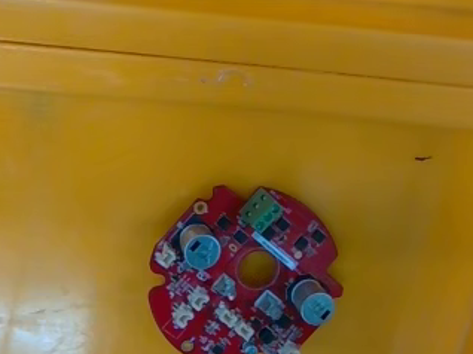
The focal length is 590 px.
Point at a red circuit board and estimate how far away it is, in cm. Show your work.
Pixel: (213, 316)
Opposite edges: (183, 353), (304, 205)
Size in pixels = √((304 − 183)² + (353 − 205)²) = 191 px
Real size ≈ 9.1 cm
Depth = focal length × real size ÷ size in pixels = 590 × 9.1 ÷ 191 = 28.1 cm
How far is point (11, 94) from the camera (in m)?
0.258
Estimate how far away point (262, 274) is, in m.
0.281
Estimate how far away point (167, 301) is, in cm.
27.3
